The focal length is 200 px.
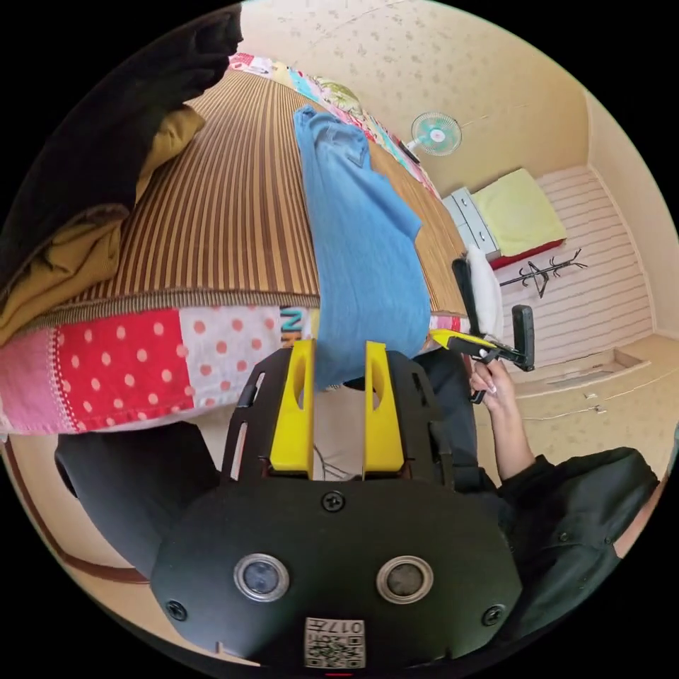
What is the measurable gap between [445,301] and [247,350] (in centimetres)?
83.3

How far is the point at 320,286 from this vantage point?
0.34 metres

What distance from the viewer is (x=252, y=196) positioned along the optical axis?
29.4 centimetres

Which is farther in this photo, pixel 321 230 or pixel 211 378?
pixel 321 230

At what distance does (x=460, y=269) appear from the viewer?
106.7 centimetres

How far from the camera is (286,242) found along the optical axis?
0.33m

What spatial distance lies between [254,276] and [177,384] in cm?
18.9

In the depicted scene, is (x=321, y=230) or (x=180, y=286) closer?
(x=180, y=286)

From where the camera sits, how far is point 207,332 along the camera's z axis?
226mm

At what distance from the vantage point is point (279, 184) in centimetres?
34.3

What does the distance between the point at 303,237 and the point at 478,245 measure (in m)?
3.48

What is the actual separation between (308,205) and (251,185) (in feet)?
0.43

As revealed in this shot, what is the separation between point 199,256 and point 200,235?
3.9cm

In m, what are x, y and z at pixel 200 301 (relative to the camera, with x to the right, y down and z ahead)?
(-0.185, -0.058, 0.215)

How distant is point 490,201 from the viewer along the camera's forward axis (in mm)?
2371

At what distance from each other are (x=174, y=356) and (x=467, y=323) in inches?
48.84

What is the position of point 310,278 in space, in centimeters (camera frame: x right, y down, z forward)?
(-6.0, -12.3, 34.2)

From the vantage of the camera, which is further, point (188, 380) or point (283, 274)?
point (283, 274)

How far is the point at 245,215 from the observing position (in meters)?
0.28

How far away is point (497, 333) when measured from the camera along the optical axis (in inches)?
40.29

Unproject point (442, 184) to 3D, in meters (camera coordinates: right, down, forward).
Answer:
(1.711, -2.803, 2.501)
